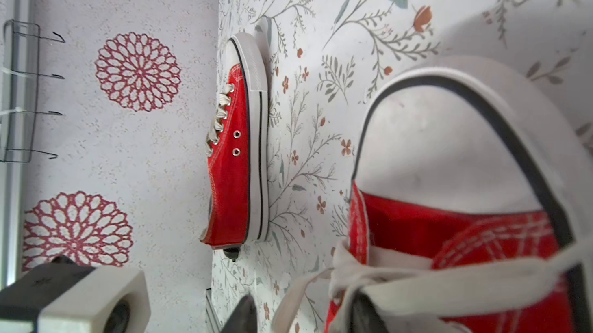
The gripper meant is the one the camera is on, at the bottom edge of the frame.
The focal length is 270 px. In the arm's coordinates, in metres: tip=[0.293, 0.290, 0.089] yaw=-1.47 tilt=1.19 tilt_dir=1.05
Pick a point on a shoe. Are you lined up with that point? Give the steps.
Shoe: pixel (465, 240)
Where the gripper would land if lowered vertically: (330, 308)
Gap right in the picture ≈ 0.034 m
Gap up in the picture ≈ 0.026 m
Picture right, in the arm's axes = (cos(yaw), sin(yaw)) = (cos(-1.47), sin(-1.47)) = (0.101, -0.995)
Picture up, in the arm's axes = (-sin(yaw), cos(yaw)) = (0.995, 0.101)
Move = gap right × picture right + gap up × picture up = 0.034 × (0.101, -0.995) + 0.026 × (0.995, 0.101) = (0.029, -0.031) m
New position = tip + move = (0.293, 0.290) + (0.029, -0.031) = (0.322, 0.259) m
Length of the move = √(0.029² + (-0.031)²) = 0.042 m
Lined up (within 0.02 m)? 0.042 ≥ 0.02, so no
